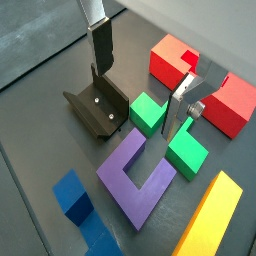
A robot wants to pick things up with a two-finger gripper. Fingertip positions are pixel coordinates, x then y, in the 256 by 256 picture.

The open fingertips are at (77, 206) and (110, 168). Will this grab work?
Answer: No

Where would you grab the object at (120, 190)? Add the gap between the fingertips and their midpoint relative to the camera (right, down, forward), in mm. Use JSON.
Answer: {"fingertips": [[110, 211], [134, 180]], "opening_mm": 58, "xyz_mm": [-4, 89, 275]}

